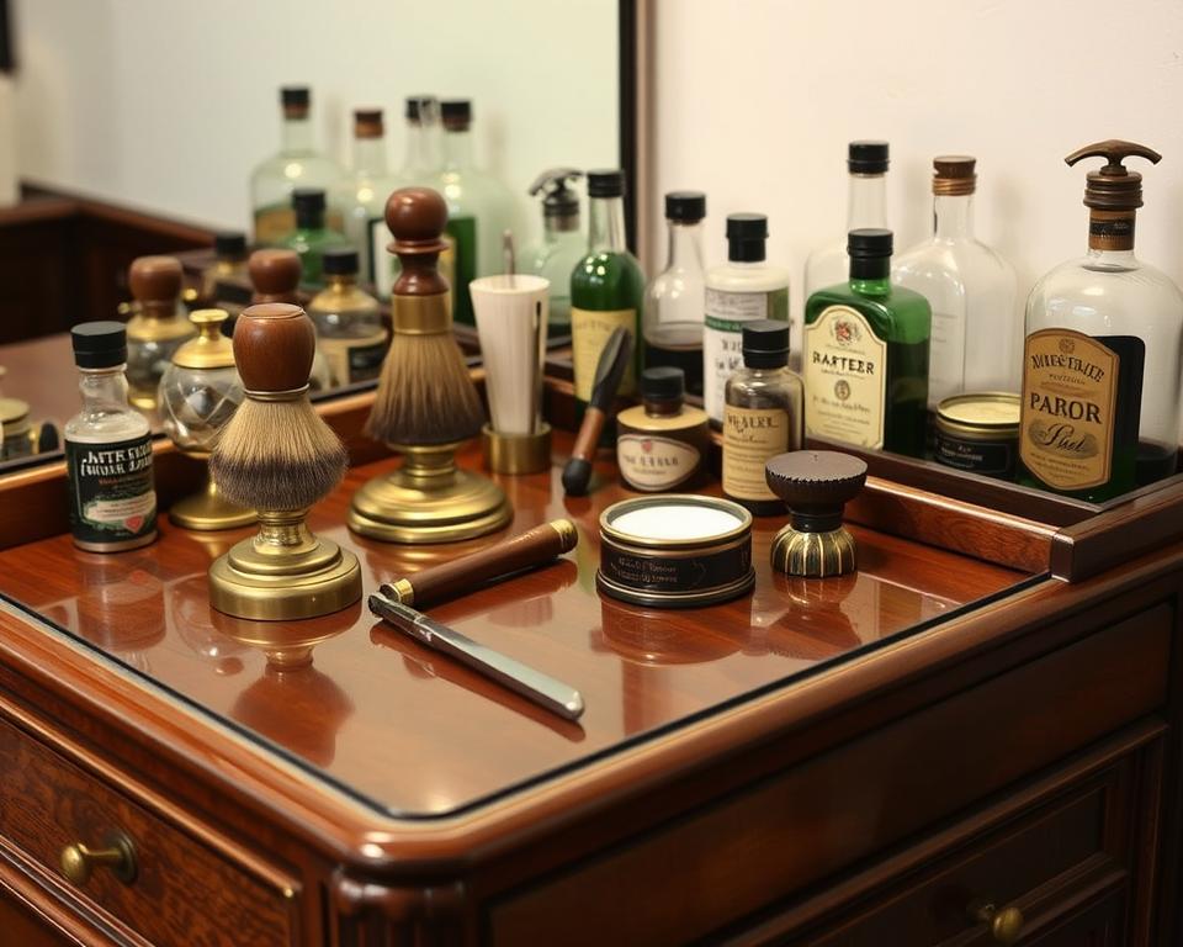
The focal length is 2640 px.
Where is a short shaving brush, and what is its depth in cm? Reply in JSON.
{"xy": [425, 400], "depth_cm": 147.2}
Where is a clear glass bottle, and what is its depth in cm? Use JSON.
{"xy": [963, 294], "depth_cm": 150.8}
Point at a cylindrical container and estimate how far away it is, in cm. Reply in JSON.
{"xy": [675, 551], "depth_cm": 135.2}
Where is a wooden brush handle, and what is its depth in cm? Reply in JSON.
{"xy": [486, 564], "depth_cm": 139.4}
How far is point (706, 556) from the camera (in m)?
1.356
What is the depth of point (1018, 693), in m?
1.358
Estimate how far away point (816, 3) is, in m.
1.612
